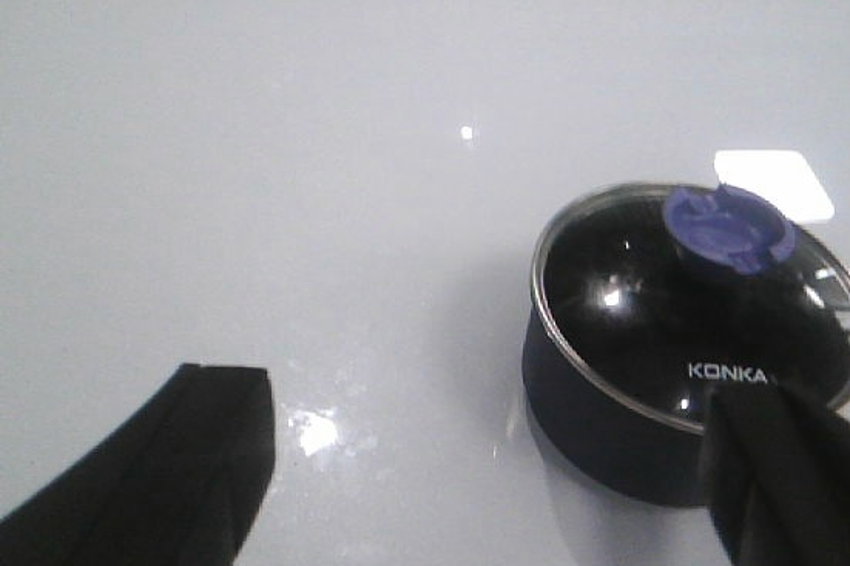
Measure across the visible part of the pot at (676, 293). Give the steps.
True size ≈ 18.2 cm
Edge pixels: (537, 422), (808, 233)
Apparent size = √((808 - 537)² + (422 - 233)²) = 330 px
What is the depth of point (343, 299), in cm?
47.5
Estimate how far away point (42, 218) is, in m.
0.50
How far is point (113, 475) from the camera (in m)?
0.08
